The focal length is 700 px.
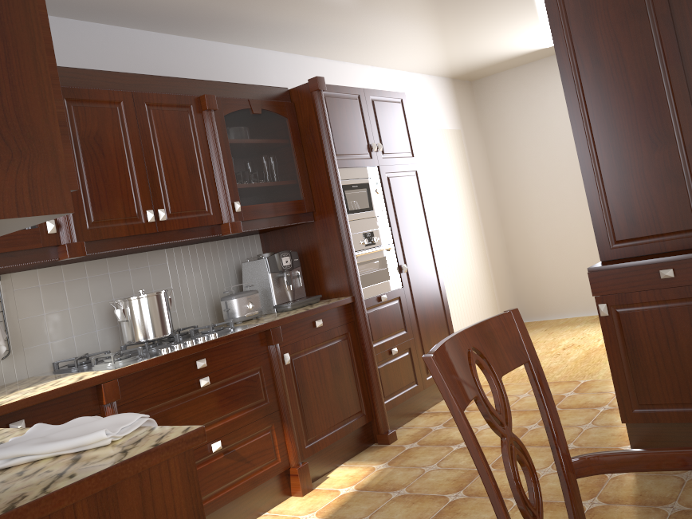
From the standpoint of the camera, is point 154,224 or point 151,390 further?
point 154,224

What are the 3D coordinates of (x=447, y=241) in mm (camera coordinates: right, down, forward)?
(876, -152, 6056)

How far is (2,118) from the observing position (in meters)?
1.19

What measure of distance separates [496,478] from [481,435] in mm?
624

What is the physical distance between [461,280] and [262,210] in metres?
2.94

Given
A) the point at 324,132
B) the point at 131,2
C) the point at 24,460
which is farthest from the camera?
the point at 324,132

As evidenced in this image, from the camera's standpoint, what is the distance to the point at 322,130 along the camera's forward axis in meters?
3.84

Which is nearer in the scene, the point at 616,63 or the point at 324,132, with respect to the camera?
the point at 616,63

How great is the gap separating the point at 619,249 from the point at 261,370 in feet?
5.57

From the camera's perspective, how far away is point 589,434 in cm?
334

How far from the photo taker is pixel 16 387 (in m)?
2.78

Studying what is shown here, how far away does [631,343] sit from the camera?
2.93 metres

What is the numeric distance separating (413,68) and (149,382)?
393cm

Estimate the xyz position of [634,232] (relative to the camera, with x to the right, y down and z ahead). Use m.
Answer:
(1.25, -0.12, 3.01)

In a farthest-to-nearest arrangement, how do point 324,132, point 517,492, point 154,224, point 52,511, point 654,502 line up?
point 324,132
point 154,224
point 654,502
point 52,511
point 517,492

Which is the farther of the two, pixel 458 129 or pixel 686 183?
pixel 458 129

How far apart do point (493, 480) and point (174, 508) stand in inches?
26.1

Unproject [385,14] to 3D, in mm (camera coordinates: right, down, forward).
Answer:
(244, -1518, 4262)

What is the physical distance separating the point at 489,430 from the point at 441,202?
2.70m

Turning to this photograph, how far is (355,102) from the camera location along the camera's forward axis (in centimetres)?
422

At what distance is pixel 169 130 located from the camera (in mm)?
3213

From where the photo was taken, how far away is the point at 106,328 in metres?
3.36

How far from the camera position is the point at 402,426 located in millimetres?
4164
